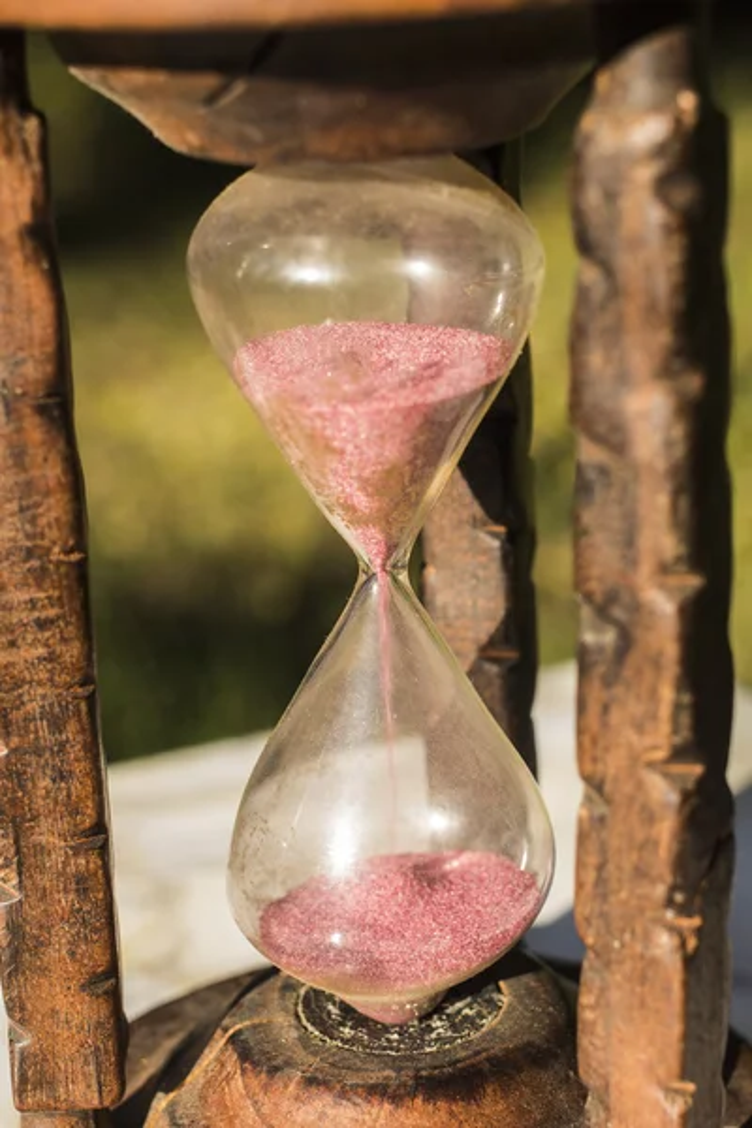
| the pink sand in lower bulb seen at <399, 925> camera range | 38 centimetres |
| closer: the hourglass seen at <384, 692> or the spot at pixel <702, 401> | The spot at pixel <702, 401> |
| camera range to the spot at pixel <211, 106> | 32 centimetres |
| distance from camera to the spot at pixel <692, 779> | 33 centimetres |
| distance camera to the spot at pixel <677, 438> | 31 centimetres |
| the hourglass seen at <384, 692> → the pink sand in lower bulb seen at <399, 925> length | 3 centimetres |
